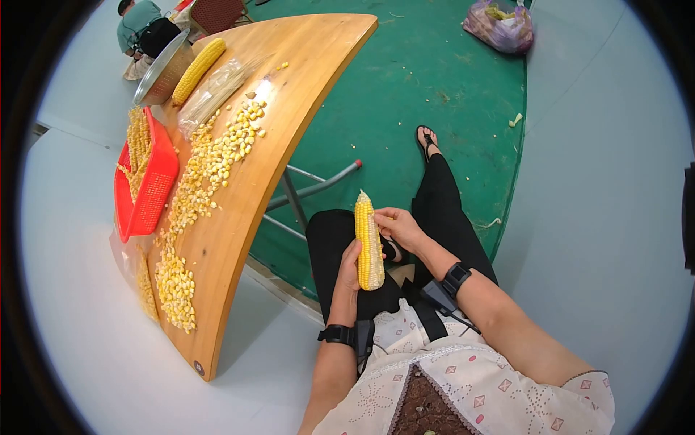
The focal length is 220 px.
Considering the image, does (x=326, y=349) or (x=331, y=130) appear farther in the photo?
(x=331, y=130)

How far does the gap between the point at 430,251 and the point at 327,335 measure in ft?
0.81

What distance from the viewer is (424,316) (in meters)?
0.35

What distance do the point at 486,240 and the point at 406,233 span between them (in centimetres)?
67.5

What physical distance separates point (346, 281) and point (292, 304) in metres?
0.53

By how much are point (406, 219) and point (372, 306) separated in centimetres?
20.7

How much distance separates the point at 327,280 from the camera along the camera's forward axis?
519 millimetres

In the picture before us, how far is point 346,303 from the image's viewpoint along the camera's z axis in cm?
41.8

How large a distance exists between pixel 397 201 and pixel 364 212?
57.0 cm

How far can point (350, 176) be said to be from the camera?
3.375 ft

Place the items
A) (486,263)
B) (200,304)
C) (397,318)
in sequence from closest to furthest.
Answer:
(200,304)
(397,318)
(486,263)

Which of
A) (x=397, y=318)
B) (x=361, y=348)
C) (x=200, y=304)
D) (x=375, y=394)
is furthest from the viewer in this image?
(x=397, y=318)

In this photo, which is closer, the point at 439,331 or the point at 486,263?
the point at 439,331

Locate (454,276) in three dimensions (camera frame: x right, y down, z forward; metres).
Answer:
(0.160, 0.099, 0.353)

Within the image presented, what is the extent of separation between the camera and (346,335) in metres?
0.37

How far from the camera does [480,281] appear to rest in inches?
13.13

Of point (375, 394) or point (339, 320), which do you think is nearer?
point (375, 394)

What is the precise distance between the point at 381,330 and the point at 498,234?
789mm

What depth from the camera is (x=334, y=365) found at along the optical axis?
0.33 metres

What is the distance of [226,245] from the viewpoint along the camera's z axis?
0.907ft

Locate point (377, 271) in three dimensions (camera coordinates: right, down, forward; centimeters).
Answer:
(3.2, 10.4, 44.2)

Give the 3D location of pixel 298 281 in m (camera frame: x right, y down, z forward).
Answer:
(-0.304, 0.294, 1.003)

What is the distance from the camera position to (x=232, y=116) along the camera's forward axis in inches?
11.97
